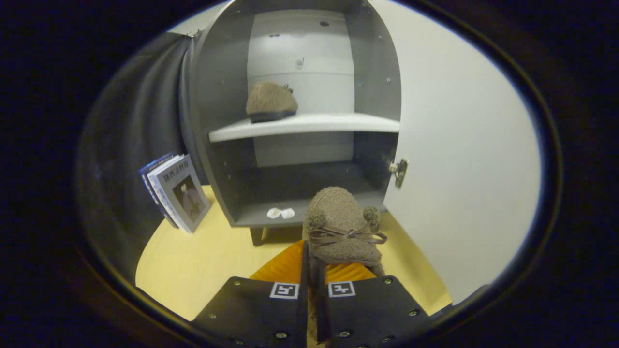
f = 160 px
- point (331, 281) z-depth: 0.08 m.
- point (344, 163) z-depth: 0.56 m.
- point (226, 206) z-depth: 0.26 m.
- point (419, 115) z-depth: 0.19 m.
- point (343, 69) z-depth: 0.37 m.
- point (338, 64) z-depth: 0.36 m.
